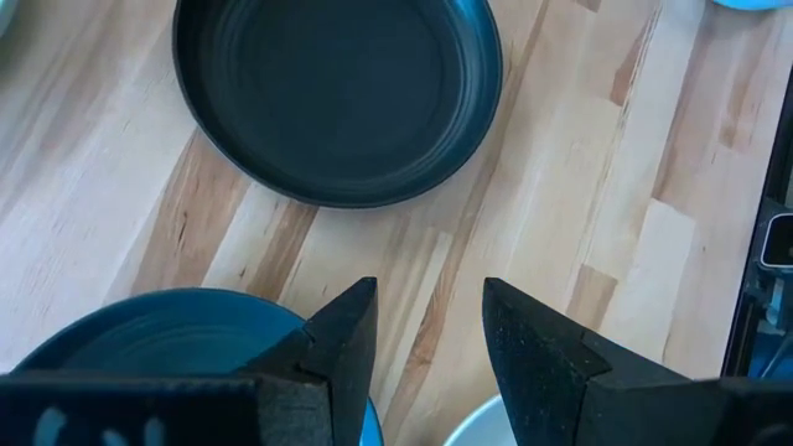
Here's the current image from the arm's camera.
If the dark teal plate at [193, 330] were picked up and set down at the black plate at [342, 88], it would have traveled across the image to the right.
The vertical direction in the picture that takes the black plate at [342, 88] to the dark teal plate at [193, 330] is down.
